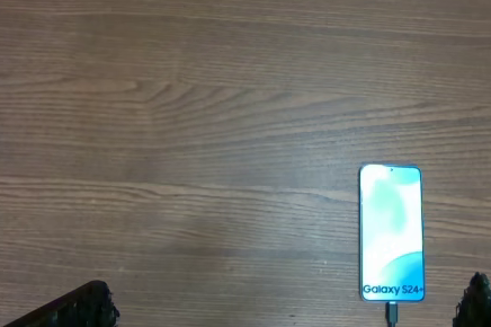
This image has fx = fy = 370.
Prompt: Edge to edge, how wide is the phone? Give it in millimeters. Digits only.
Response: 76

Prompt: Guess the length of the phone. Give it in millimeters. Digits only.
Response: 158

